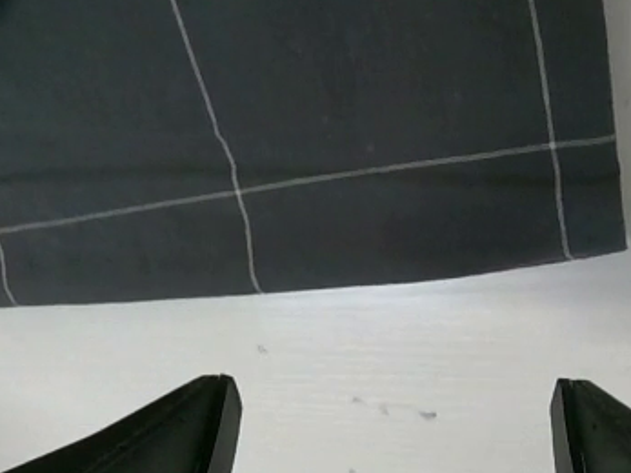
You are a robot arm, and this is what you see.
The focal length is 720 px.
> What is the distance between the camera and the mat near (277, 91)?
approximately 20.6 centimetres
